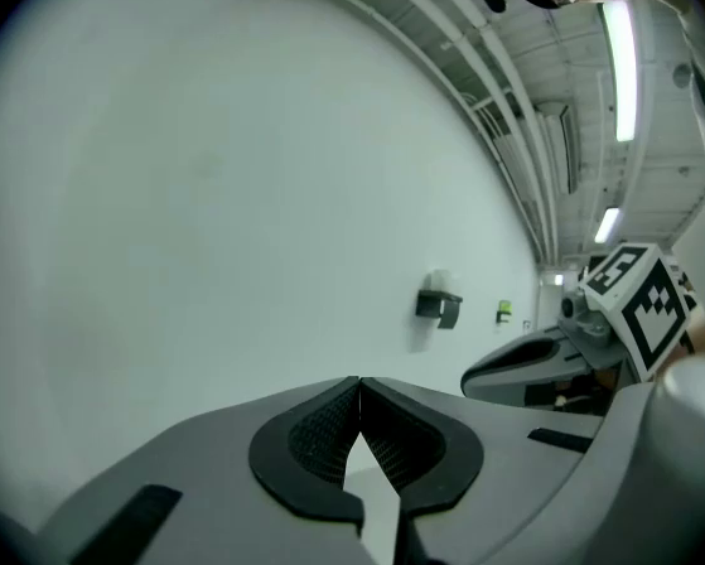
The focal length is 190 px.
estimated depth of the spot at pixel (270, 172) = 38.9 cm
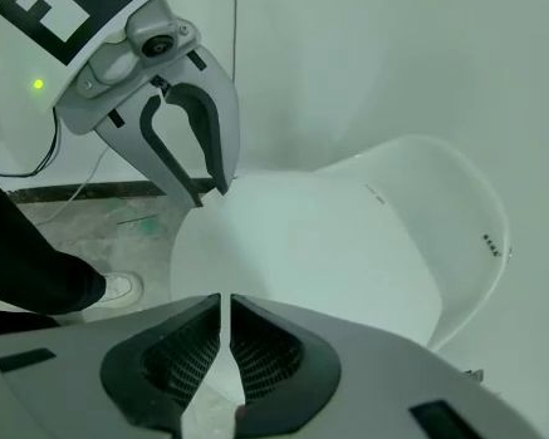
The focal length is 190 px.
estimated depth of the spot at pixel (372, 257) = 30.0 cm
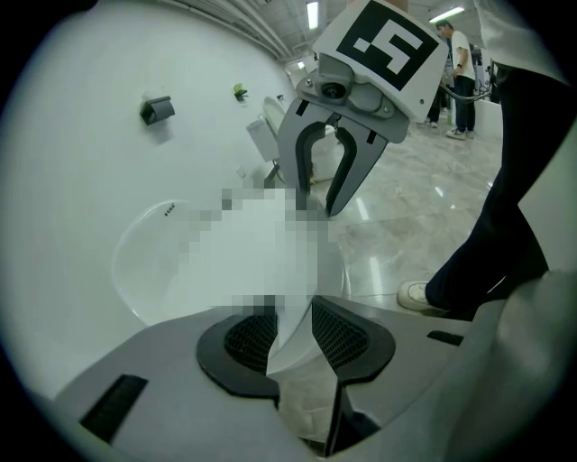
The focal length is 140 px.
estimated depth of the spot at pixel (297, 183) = 13.8 cm
